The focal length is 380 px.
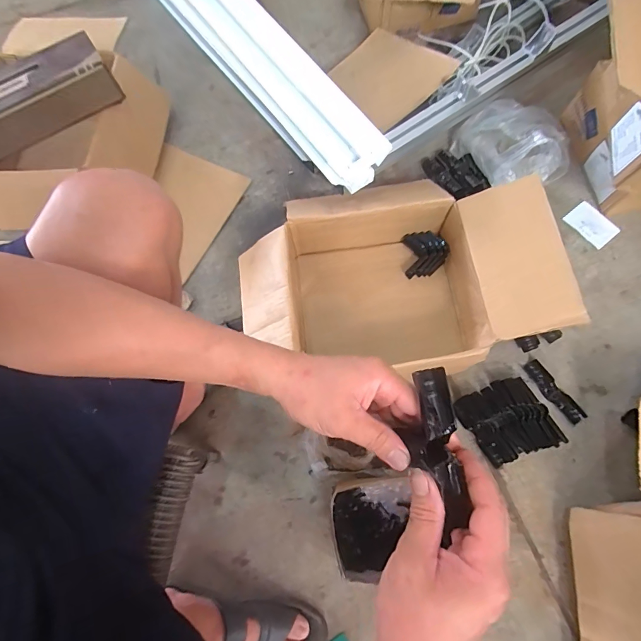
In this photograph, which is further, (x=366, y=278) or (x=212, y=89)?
(x=212, y=89)

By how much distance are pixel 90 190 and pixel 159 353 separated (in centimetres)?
16.5

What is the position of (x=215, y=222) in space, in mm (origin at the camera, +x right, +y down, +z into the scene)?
(-236, -220, 858)

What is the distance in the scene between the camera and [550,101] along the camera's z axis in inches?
38.63

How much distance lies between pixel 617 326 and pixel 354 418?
2.381 ft

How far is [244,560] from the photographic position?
64.7 centimetres

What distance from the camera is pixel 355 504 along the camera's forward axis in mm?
646

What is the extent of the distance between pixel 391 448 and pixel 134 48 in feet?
4.033

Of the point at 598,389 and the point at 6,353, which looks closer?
the point at 6,353

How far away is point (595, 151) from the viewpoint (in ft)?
2.669

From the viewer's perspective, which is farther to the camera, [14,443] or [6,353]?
[14,443]

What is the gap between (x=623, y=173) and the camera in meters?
0.673

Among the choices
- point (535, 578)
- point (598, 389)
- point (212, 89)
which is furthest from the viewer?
point (212, 89)

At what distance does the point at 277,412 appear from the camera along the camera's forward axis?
71.5 centimetres

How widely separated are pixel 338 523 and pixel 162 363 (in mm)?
468

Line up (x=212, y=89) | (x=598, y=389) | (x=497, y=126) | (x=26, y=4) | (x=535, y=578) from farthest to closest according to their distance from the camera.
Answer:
(x=26, y=4) → (x=212, y=89) → (x=497, y=126) → (x=598, y=389) → (x=535, y=578)

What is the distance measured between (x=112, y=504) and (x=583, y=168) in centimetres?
107.8

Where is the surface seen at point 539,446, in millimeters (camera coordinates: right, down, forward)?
(376, 218, 655)

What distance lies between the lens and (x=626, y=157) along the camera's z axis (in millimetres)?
672

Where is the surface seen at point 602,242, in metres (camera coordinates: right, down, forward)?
(0.597, -0.165, 0.808)

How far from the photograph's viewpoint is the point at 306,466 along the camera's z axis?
0.687 metres

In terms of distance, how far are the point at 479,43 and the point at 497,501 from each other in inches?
41.57

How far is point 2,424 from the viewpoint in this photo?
0.387 metres
